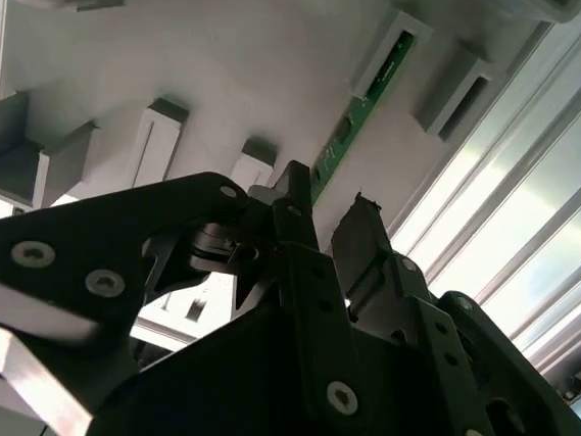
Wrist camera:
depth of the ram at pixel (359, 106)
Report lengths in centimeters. 17.6 centimeters
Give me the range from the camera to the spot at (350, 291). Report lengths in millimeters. 132 millimeters
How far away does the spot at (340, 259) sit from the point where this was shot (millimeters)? 146 millimeters
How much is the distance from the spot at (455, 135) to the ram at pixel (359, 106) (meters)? 0.043 meters
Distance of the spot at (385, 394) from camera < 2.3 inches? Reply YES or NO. NO
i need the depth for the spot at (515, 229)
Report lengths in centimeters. 22.6 centimeters
